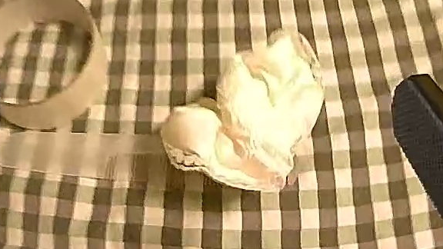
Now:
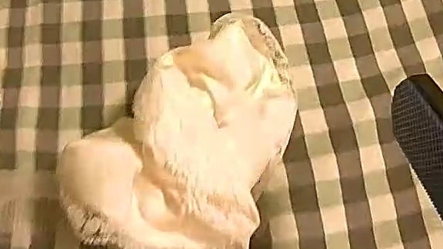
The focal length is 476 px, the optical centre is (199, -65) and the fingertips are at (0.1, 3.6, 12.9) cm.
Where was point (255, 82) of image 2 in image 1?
[296, 78]
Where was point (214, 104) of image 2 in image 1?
[268, 90]
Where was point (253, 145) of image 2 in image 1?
[293, 119]
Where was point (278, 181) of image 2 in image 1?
[306, 149]
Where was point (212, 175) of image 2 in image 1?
[265, 133]
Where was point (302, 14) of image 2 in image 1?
[333, 32]
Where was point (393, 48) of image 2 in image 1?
[397, 62]
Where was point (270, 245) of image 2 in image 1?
[298, 189]
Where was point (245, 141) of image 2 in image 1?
[288, 115]
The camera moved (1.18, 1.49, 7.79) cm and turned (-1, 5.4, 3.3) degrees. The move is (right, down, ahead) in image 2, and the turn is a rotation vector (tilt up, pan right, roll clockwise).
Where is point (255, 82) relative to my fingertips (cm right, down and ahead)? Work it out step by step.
In image 1: (296, 78)
Lens distortion: too large to triangulate
Depth ~ 15.2 cm
Right of the camera ~ 1.9 cm
Down from the camera ~ 4.9 cm
From the fingertips = (right, down, depth) - fingertips = (1.9, 4.9, 15.2) - (0.1, 3.6, 12.9) = (1.8, 1.3, 2.3) cm
Between the fingers? no
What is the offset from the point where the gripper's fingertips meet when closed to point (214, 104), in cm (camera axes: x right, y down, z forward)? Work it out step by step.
In image 1: (268, 90)
Lens distortion: too large to triangulate
Depth ~ 14.0 cm
Right of the camera ~ 0.5 cm
Down from the camera ~ 5.2 cm
From the fingertips = (right, down, depth) - fingertips = (0.5, 5.2, 14.0) - (0.1, 3.6, 12.9) = (0.4, 1.6, 1.1) cm
Between the fingers? maybe
